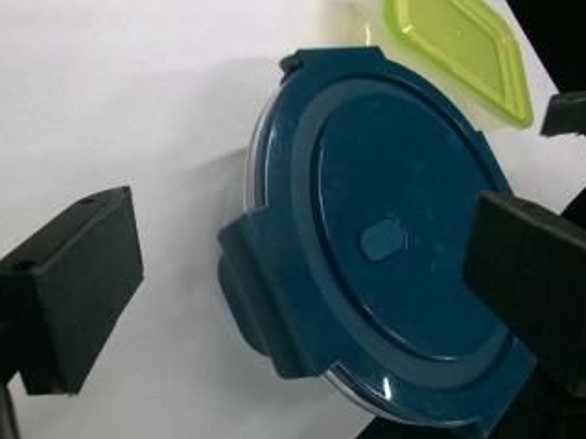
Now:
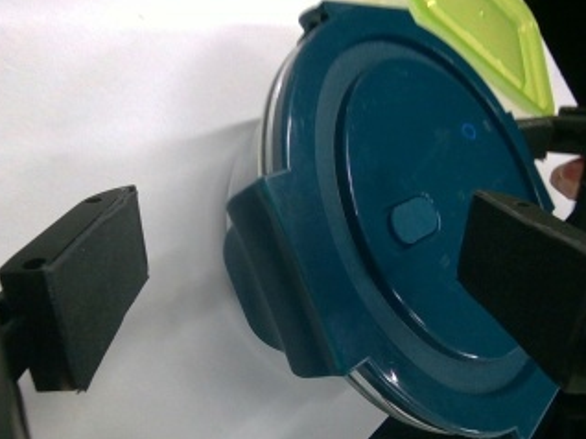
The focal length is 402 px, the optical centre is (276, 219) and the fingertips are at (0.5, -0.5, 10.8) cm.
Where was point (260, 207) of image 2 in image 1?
[244, 239]
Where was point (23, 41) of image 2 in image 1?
[40, 95]
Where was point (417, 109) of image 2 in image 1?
[387, 139]
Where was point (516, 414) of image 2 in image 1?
[480, 405]
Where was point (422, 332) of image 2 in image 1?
[390, 338]
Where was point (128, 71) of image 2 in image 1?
[131, 111]
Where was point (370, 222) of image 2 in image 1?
[341, 245]
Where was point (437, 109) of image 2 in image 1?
[407, 137]
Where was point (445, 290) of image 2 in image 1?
[410, 301]
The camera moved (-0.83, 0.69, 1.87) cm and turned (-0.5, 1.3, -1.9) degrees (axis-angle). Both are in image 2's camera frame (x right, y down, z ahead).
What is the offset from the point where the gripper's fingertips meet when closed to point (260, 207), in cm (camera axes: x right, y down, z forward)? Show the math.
Match in image 1: (244, 239)
Lens distortion: small
Corrected for the turn = (244, 239) rotated by (0.5, -1.3, 1.9) degrees = (234, 234)
Parallax in y = 234 - 207 = 27 px
Pixels from centre = 234 - 219 = 15 px
Depth = (focal length * move down - pixels from centre * move ahead) / parallax = (402 * 0.69 - 15 * 1.87) / 27 = (277.38 - 28.05) / 27 = 249.33 / 27 = 9.2 cm
Right of the camera = (x - centre x) * depth / focal length = (260 - 276) * 9.2 / 402 = -0.4 cm
Down from the camera = (y - centre y) * depth / focal length = (207 - 219) * 9.2 / 402 = -0.3 cm
From the fingertips = (right, down, depth) - fingertips = (-0.4, -0.3, 9.2) - (0.5, -0.5, 10.8) = (-0.9, 0.2, -1.6) cm
Between the fingers? yes
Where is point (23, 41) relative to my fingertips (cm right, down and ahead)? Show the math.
Match in image 1: (40, 95)
Lens distortion: small
Corrected for the turn = (40, 95) rotated by (0.5, -1.3, 1.9) degrees = (31, 81)
Parallax in y = 81 - 41 = 40 px
Pixels from centre = 81 - 219 = -138 px
Depth = (focal length * move down - pixels from centre * move ahead) / parallax = (402 * 0.69 - (-138) * 1.87) / 40 = (277.38 - (-258.06)) / 40 = 535.44 / 40 = 13.4 cm
Right of the camera ~ -8.6 cm
Down from the camera ~ -6.0 cm
From the fingertips = (right, down, depth) - fingertips = (-8.6, -6.0, 13.4) - (0.5, -0.5, 10.8) = (-9.1, -5.5, 2.6) cm
Between the fingers? no
